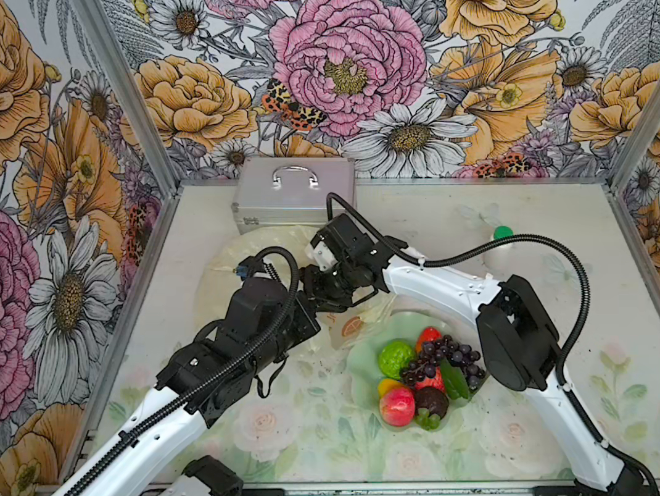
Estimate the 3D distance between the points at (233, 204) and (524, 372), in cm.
68.3
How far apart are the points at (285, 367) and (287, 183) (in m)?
0.47
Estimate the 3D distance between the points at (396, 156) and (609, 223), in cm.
56.5
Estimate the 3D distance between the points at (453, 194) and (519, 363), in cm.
68.7
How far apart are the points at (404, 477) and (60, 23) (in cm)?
100.7
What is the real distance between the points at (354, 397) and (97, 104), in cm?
78.5
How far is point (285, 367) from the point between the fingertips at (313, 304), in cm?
14.0
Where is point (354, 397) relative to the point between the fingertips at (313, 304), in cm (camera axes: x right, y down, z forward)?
6.6, 17.5, 5.5
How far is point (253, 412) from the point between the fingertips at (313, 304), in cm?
25.4
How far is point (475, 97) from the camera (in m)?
1.10
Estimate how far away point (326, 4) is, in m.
0.94
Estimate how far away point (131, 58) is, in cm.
102.0
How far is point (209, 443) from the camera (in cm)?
82.3
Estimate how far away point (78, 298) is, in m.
0.90
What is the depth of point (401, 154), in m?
1.23
